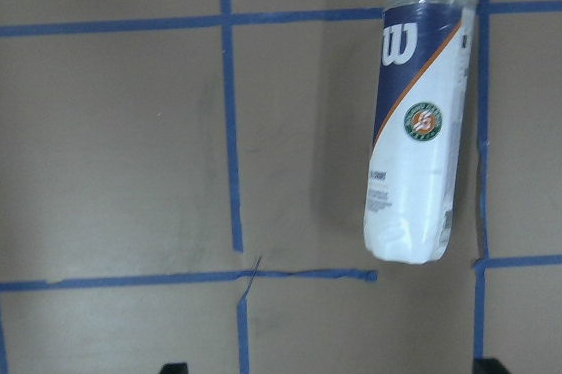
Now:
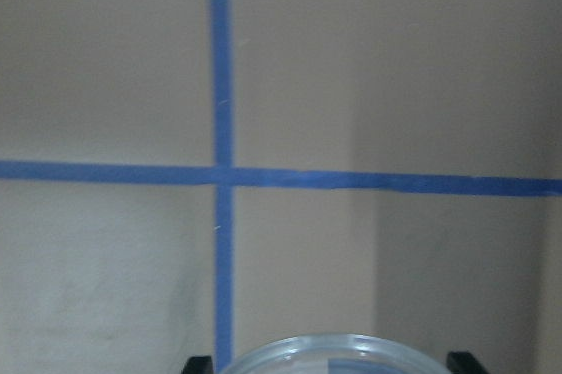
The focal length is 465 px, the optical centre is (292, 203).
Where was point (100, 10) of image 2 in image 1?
[53, 1]
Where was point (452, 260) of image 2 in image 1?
[277, 96]
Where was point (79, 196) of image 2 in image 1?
[63, 105]
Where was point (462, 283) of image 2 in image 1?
[286, 108]
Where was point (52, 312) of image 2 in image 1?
[61, 178]
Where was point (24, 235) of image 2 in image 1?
[37, 135]
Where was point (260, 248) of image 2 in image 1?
[168, 113]
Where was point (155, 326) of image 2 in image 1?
[121, 173]
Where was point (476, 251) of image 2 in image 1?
[289, 88]
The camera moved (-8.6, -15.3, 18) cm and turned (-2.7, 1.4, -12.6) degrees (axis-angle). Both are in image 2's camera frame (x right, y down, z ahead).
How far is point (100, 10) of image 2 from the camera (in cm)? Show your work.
Match in image 1: (53, 1)
Lens distortion: small
Without the rotation = (53, 1) rotated by (2.7, -1.4, 12.6) degrees = (87, -79)
Parallax in y = -79 - 10 = -89 px
Pixels from centre = -79 - 203 = -282 px
Depth = (focal length * move down - pixels from centre * move ahead) / parallax = (465 * (-15.3) - (-282) * 18) / (-89) = (-7114.5 - (-5076)) / (-89) = -2038.5 / (-89) = 22.9 cm
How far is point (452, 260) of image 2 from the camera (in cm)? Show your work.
Match in image 1: (277, 96)
Lens distortion: small
Without the rotation = (277, 96) rotated by (2.7, -1.4, 12.6) degrees = (292, 71)
Parallax in y = 71 - 260 = -189 px
Pixels from centre = 71 - 203 = -132 px
Depth = (focal length * move down - pixels from centre * move ahead) / parallax = (465 * (-15.3) - (-132) * 18) / (-189) = (-7114.5 - (-2376)) / (-189) = -4738.5 / (-189) = 25.1 cm
